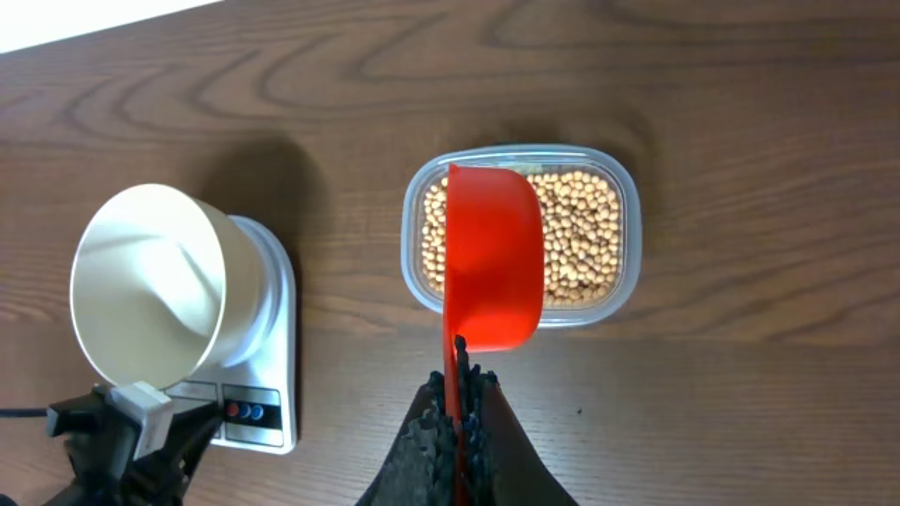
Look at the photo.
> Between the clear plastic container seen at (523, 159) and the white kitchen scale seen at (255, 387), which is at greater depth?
The white kitchen scale
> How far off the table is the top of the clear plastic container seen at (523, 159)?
About 7.1 cm
